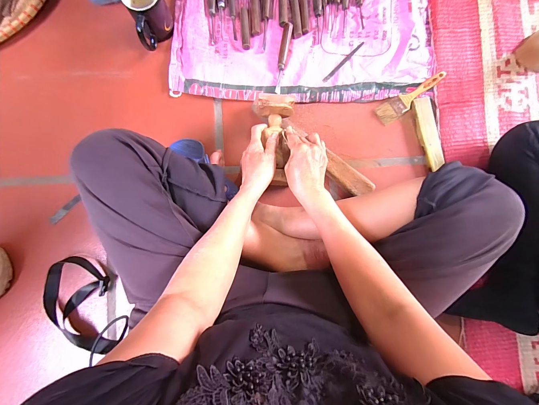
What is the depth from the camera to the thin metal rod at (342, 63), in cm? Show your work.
Edge pixels: (323, 82), (363, 41)
Actual size parallel to the image plane ≈ 13.8 cm
Size in the image = √((363 - 323)² + (82 - 41)²) = 57 px
Focal length ≈ 260 px
Depth = focal length · actual size / size in the image = 260 · 13.8 / 57 = 62.9 cm
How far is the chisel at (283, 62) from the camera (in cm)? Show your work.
Edge pixels: (289, 22), (276, 94)
Actual size parallel to the image plane ≈ 17.1 cm
Size in the image = √((289 - 276)² + (94 - 22)²) = 73 px
Depth = focal length · actual size / size in the image = 260 · 17.1 / 73 = 60.9 cm
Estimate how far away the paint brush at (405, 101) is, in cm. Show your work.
Edge pixels: (377, 118), (446, 72)
Actual size parallel to the image plane ≈ 19.6 cm
Size in the image = √((446 - 377)² + (118 - 72)²) = 83 px
Depth = focal length · actual size / size in the image = 260 · 19.6 / 83 = 61.4 cm
